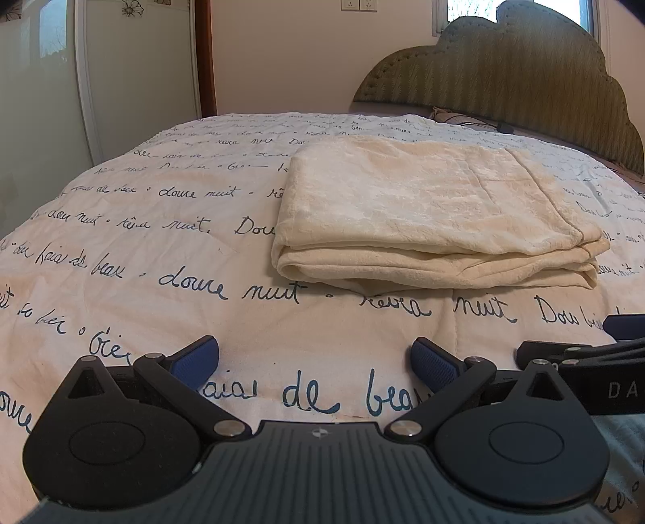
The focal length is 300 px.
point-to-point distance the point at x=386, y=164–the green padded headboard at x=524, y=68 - 156.2 centimetres.
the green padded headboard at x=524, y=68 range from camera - 99.6 centimetres.
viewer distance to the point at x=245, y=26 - 112.6 centimetres.
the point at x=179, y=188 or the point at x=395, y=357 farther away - The point at x=179, y=188.
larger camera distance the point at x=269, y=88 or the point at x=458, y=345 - The point at x=269, y=88.
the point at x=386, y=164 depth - 25.9 centimetres.
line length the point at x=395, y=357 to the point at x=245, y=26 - 168.9 centimetres.
